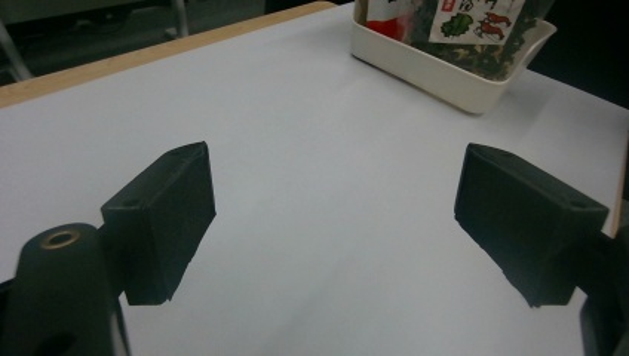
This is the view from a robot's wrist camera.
<question>Is the point at (x=199, y=206) further away from the camera than the point at (x=267, y=211)?
(A) No (B) Yes</question>
<answer>(A)</answer>
<question>Is the point at (x=525, y=25) further away from the camera than the point at (x=97, y=196)?
(A) Yes (B) No</question>
<answer>(A)</answer>
<question>Is the point at (x=187, y=301) further away from the camera than the point at (x=481, y=51)?
(A) Yes (B) No</question>
<answer>(B)</answer>
